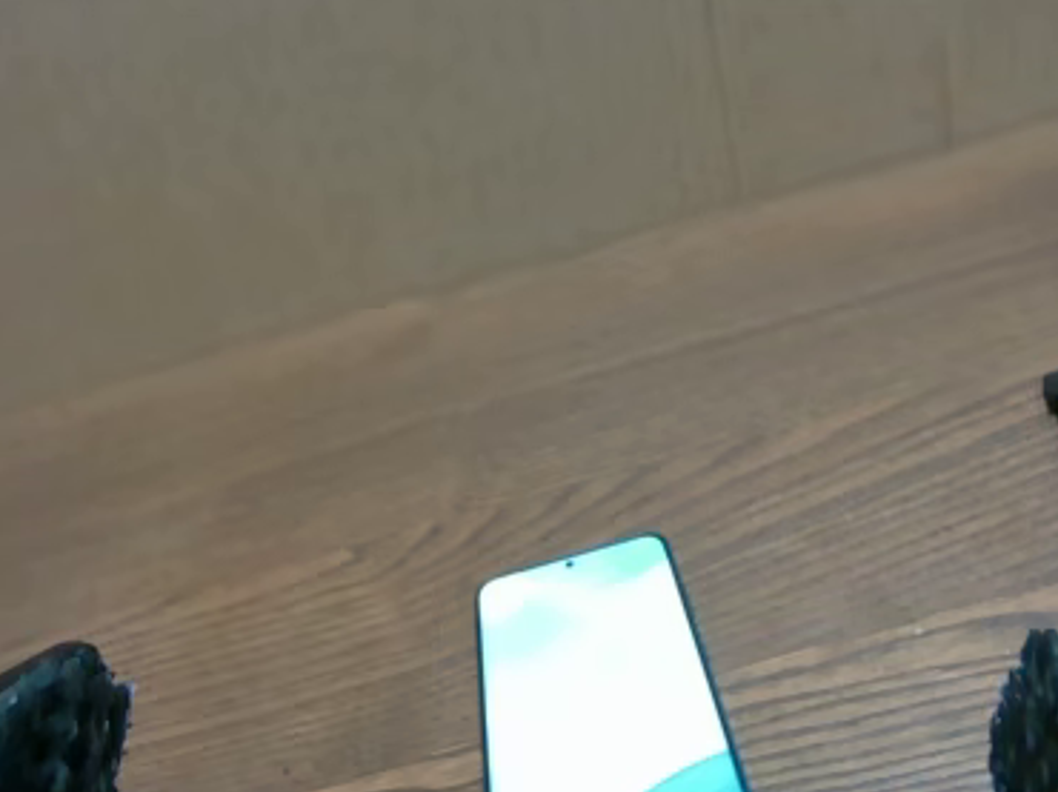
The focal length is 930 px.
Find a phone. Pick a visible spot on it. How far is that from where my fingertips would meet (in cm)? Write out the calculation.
Where the fingertips would meet: pixel (562, 696), depth ≈ 9.5 cm
Phone: pixel (616, 781), depth ≈ 26.7 cm
Forward = object depth - fingertip depth = 26.7 - 9.5 = 17.2 cm
Right of the fingertips ≈ 1.4 cm
Down from the fingertips ≈ 8.5 cm
Straight-line distance = √(forward² + right² + down²) = √(17.2² + 1.4² + 8.5²) = 19.2 cm
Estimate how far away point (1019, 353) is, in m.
0.408
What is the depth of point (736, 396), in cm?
43.4
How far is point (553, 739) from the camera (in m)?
0.285
